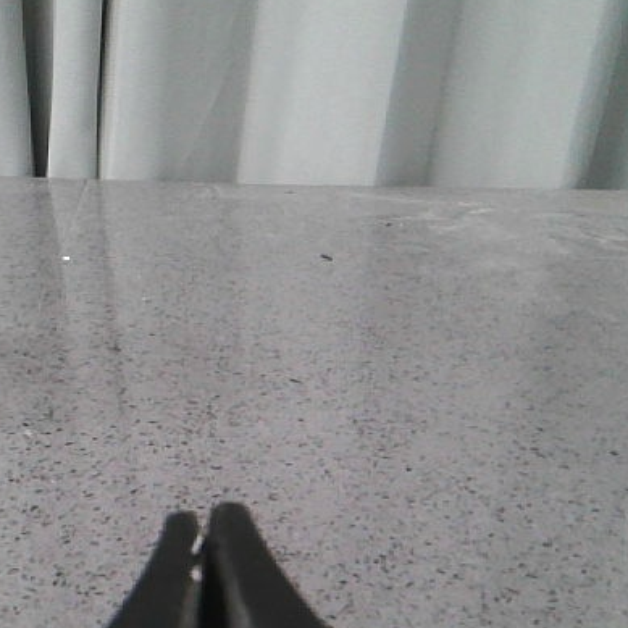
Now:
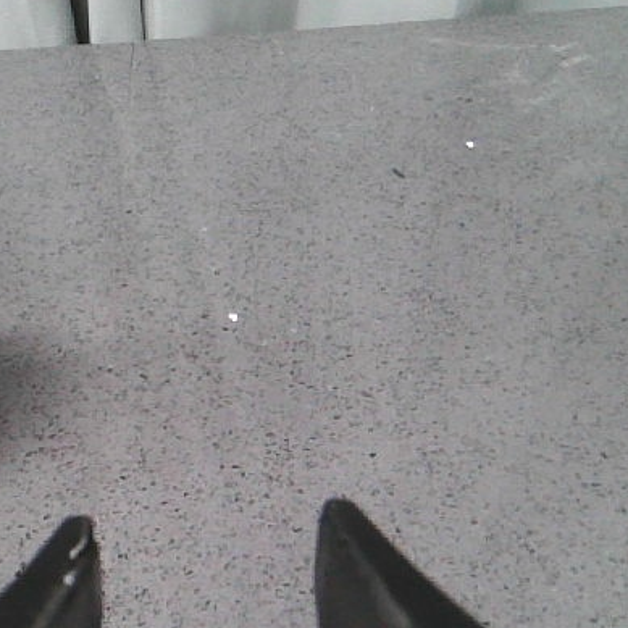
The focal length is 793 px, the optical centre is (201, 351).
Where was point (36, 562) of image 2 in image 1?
on the gripper
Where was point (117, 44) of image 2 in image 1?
[70, 179]
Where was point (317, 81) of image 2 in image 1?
[252, 207]
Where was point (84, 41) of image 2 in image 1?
[41, 178]
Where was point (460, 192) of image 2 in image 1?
[384, 270]
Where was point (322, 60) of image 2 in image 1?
[257, 197]
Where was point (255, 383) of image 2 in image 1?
[180, 368]
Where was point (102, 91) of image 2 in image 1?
[52, 200]
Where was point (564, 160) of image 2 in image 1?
[477, 259]
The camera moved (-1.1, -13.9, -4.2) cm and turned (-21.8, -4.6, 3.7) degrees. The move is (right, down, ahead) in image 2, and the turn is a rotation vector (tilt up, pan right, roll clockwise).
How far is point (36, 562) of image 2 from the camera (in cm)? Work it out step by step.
Match in image 1: it moves with the camera, so can't triangulate
Depth by eye ≈ 9.6 cm
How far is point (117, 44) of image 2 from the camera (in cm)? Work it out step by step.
Match in image 1: (70, 179)
Lens distortion: small
Corrected for the turn = (70, 179) rotated by (21.8, 4.6, -3.7) degrees = (95, -171)
Disparity in y = -171 - 44 = -215 px
Pixels from centre = -171 - 351 = -522 px
Depth = (focal length * move down - pixels from centre * move ahead) / disparity = (793 * (-13.9) - (-522) * (-4.2)) / (-215) = (-11022.7 - 2192.4) / (-215) = -13215.1 / (-215) = 61.5 cm
